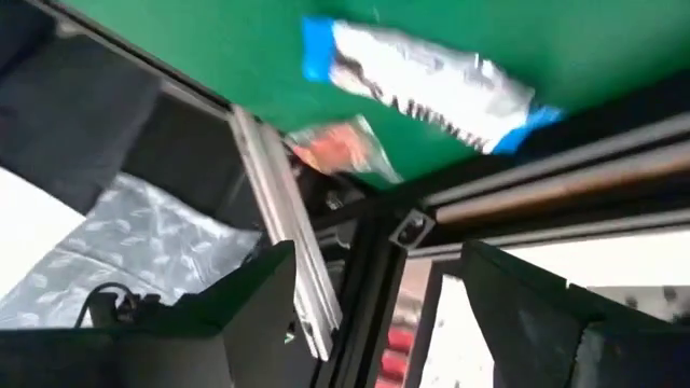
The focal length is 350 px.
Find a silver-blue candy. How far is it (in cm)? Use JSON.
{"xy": [419, 80], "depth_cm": 13.0}
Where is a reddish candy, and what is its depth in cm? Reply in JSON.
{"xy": [340, 151], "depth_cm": 21.3}
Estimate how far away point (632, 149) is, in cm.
12.5
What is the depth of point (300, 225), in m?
0.21
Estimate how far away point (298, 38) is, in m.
0.15
